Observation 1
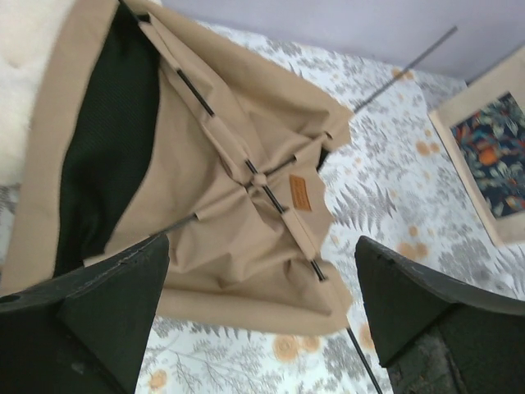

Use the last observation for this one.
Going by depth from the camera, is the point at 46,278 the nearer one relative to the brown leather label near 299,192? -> yes
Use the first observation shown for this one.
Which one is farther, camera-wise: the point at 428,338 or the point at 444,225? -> Between the point at 444,225 and the point at 428,338, the one that lies farther from the camera is the point at 444,225.
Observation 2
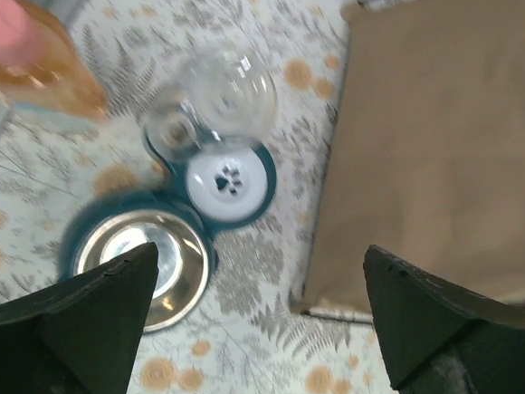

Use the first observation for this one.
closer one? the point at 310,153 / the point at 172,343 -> Of the point at 310,153 and the point at 172,343, the shallower in depth is the point at 172,343.
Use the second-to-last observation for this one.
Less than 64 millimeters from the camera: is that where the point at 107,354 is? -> no
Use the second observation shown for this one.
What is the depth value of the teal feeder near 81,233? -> The camera sees the teal feeder near 81,233 at a depth of 315 millimeters.
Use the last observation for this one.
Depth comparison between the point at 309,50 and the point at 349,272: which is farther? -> Out of the point at 309,50 and the point at 349,272, the one further from the camera is the point at 309,50.
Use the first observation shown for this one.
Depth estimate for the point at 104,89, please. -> The camera sees the point at 104,89 at a depth of 372 millimeters.
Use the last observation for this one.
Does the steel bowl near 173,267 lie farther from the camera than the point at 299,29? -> no
